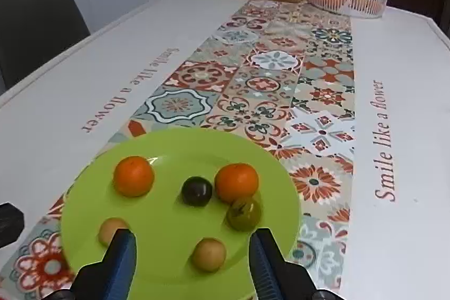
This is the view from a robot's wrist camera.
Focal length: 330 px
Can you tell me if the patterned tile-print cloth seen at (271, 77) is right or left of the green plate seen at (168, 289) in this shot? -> right
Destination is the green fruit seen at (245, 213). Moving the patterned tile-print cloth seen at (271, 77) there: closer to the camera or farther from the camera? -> closer
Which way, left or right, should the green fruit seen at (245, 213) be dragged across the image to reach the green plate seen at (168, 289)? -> left
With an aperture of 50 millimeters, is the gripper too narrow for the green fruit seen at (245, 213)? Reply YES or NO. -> NO
